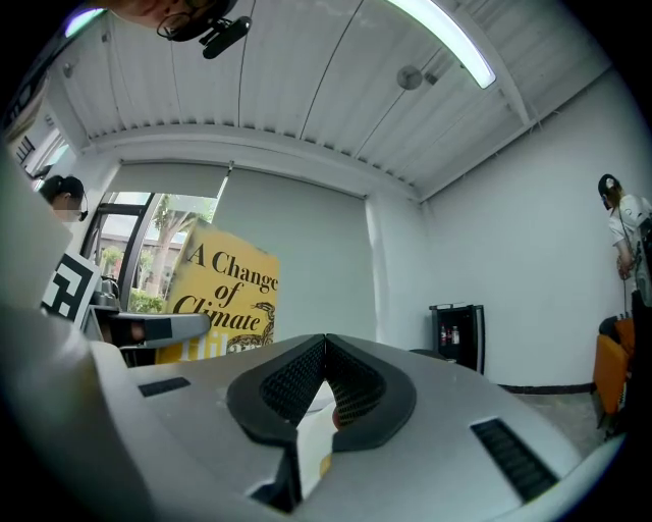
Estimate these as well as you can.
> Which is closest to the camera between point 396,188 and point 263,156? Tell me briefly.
Of point 396,188 and point 263,156, nearest the camera position is point 263,156.
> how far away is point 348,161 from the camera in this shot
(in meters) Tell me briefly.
Point 348,161 has a depth from the camera of 1.77 metres.
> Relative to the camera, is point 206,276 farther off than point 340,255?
no
